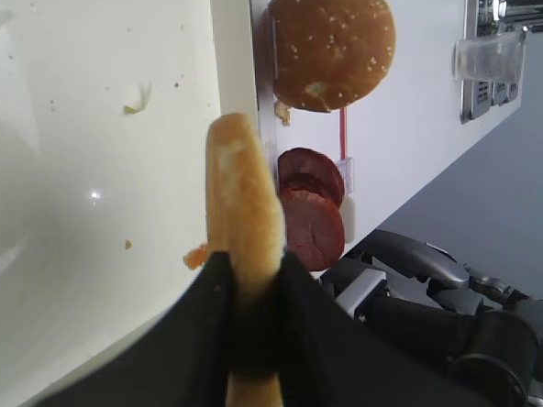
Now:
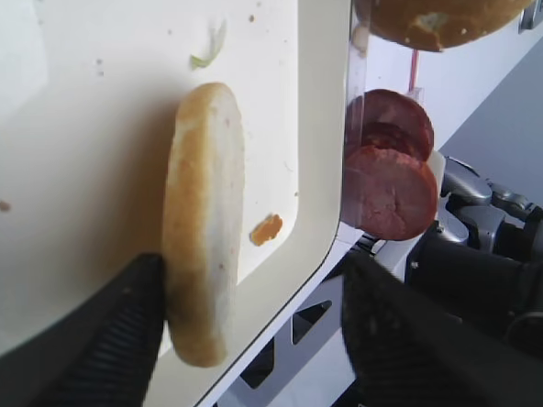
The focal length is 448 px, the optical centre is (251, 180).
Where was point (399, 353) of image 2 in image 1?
on the gripper
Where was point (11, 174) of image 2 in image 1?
[56, 223]
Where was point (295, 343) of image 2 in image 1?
out of view
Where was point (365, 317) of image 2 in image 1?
on the gripper
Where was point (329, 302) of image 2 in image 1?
out of view
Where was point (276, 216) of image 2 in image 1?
hidden
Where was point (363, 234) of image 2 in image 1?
hidden
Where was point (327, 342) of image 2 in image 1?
out of view
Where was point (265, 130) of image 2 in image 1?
hidden
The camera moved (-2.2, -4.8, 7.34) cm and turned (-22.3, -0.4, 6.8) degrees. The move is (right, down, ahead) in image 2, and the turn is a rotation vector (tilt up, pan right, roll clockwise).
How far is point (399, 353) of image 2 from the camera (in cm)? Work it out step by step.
Match in image 1: it moves with the camera, so can't triangulate
Depth ≈ 8.2 cm
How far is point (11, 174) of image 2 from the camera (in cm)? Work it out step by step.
Match in image 1: (56, 223)
Lens distortion: small
Corrected for the turn = (56, 223) rotated by (22.3, 0.4, -6.8) degrees = (50, 69)
Disparity in y = 69 − 174 = -105 px
Pixels from centre = 69 − 180 = -111 px
Depth = (focal length × move down − pixels from centre × move ahead) / disparity = (448 × (-4.8) − (-111) × 7.34) / (-105) = (-2150.4 − (-814.74)) / (-105) = -1335.66 / (-105) = 12.7 cm
